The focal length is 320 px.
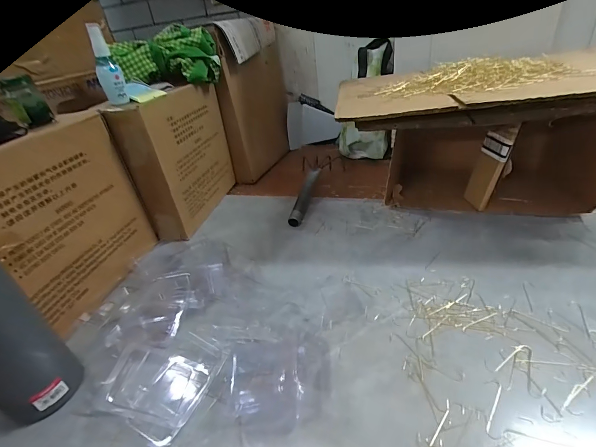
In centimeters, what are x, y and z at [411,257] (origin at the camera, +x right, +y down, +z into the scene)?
(19.2, 5.7, 54.6)

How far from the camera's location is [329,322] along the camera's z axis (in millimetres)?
450

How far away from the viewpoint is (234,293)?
505 mm

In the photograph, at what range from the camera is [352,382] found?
37.2cm

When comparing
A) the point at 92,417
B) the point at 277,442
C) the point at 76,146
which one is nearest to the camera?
the point at 277,442

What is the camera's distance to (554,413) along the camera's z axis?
0.322m

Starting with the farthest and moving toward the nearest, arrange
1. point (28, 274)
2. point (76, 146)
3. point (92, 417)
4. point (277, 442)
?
point (76, 146)
point (28, 274)
point (92, 417)
point (277, 442)

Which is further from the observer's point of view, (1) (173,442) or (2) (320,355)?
(2) (320,355)

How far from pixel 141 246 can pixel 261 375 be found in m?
0.387

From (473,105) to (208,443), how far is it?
528 millimetres

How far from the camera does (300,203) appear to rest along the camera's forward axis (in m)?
0.706

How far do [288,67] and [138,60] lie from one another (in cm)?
52.4

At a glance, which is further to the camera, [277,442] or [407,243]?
[407,243]

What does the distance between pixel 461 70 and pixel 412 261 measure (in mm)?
347

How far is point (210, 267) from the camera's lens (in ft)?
1.661

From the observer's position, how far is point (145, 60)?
66.0 centimetres

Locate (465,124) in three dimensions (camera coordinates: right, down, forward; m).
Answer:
(0.257, -0.152, 0.494)

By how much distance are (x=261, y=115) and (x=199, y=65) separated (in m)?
0.260

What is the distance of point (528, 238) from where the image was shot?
0.558 metres

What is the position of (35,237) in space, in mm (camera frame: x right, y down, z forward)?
(-356, 18, 436)

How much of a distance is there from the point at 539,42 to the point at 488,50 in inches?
4.02

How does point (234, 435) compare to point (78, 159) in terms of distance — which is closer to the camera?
point (234, 435)

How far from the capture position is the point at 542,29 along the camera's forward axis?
0.726 metres
